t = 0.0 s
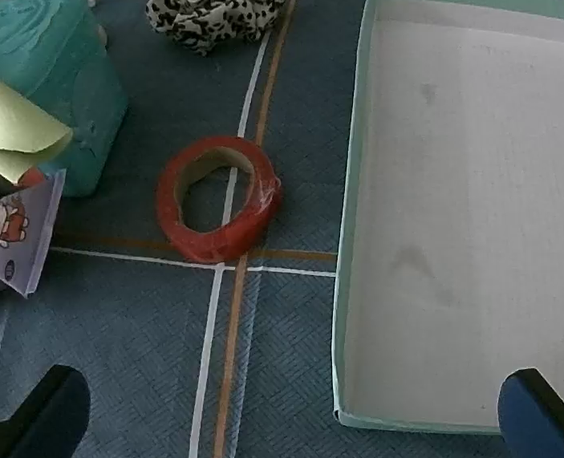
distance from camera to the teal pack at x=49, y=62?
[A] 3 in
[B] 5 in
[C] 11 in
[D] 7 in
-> D
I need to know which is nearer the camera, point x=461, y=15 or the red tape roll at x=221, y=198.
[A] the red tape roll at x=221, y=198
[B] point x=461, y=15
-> A
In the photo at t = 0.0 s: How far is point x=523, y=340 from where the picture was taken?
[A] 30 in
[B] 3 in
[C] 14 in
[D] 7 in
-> D
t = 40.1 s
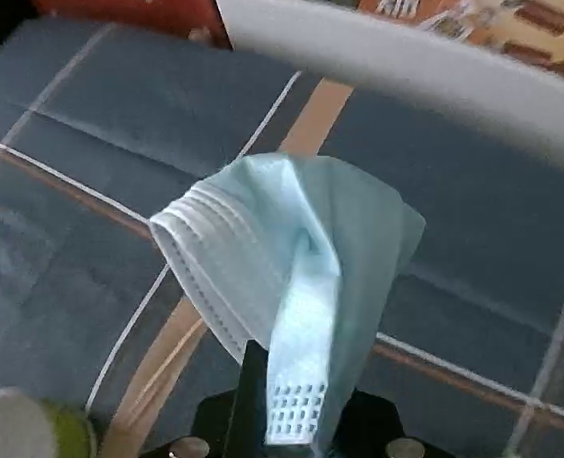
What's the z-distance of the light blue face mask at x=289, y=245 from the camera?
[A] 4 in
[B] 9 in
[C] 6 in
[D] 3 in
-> A
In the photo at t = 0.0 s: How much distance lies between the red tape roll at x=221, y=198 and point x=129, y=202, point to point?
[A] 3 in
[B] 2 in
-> B
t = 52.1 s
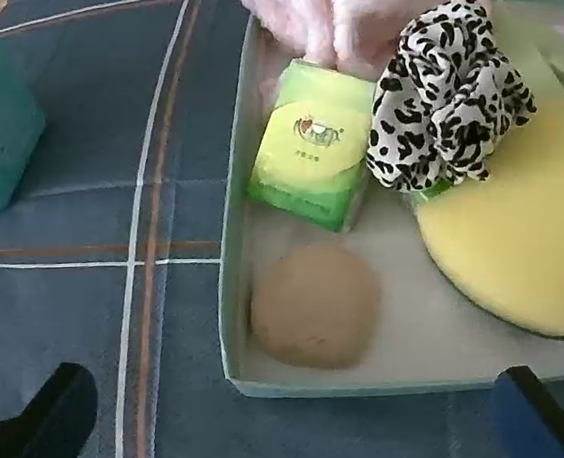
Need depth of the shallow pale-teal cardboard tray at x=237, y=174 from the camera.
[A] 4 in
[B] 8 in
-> B
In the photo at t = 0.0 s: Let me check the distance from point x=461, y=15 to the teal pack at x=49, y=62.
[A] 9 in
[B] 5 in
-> A
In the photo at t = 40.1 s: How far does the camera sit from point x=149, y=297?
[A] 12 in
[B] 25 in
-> A
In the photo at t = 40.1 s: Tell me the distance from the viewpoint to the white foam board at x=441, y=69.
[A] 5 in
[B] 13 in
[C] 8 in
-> B
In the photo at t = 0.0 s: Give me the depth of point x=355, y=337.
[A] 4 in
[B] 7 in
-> B
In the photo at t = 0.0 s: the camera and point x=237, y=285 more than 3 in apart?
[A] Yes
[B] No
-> A
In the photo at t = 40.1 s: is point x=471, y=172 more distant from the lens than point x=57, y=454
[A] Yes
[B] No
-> A
